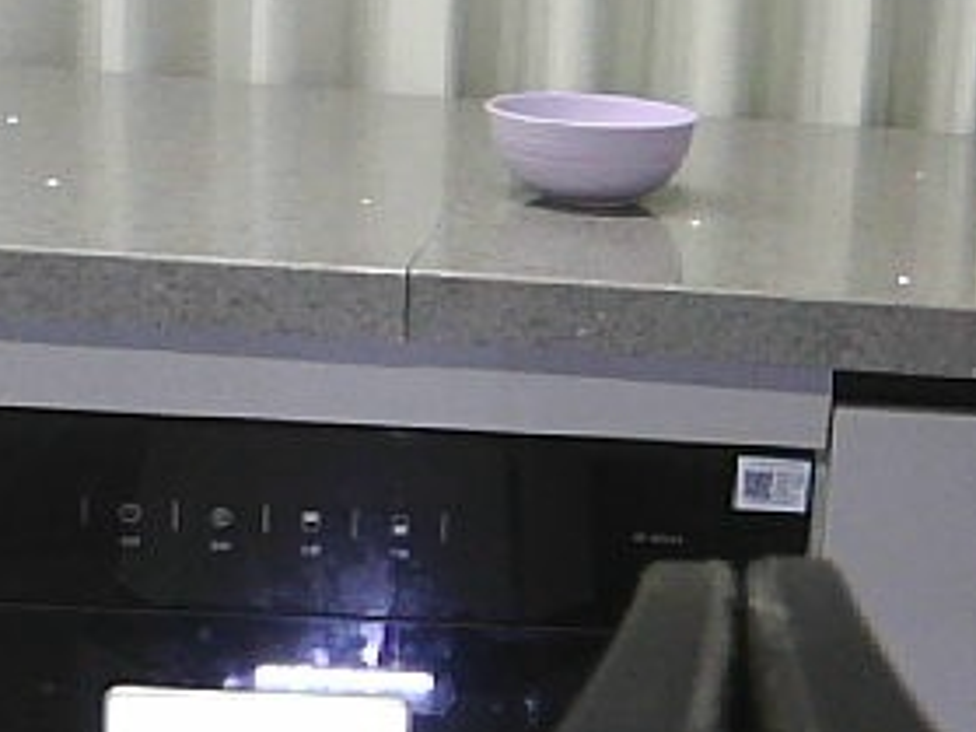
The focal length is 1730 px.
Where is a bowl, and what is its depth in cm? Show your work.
Location: (582, 148)
Edge pixels: (498, 148), (687, 148)
Size in the image = 687 − 498 = 189 px
Actual size ≈ 11.7 cm
Depth = focal length × actual size / size in the image = 1730 × 11.7 / 189 = 107.1 cm
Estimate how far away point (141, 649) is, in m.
0.94
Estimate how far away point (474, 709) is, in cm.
95.0
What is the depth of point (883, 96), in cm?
151.6
